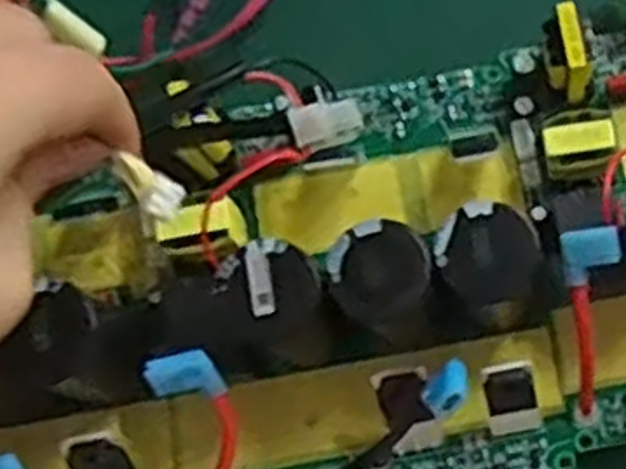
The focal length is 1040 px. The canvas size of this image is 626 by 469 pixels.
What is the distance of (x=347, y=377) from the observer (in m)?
0.340

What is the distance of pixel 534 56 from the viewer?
33.9 cm

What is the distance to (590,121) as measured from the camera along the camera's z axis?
0.325 metres

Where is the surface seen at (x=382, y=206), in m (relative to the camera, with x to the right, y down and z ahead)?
(0.024, -0.009, 0.352)

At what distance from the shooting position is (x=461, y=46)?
0.368 metres

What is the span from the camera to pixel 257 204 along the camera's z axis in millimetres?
361

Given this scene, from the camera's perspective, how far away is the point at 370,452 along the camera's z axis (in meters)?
0.333

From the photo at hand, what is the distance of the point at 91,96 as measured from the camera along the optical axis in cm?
27.7

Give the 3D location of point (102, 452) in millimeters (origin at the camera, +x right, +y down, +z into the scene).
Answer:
(-58, 64, 330)

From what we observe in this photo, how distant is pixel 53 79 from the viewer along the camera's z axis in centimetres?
26.5

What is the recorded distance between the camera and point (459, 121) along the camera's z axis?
1.164 ft
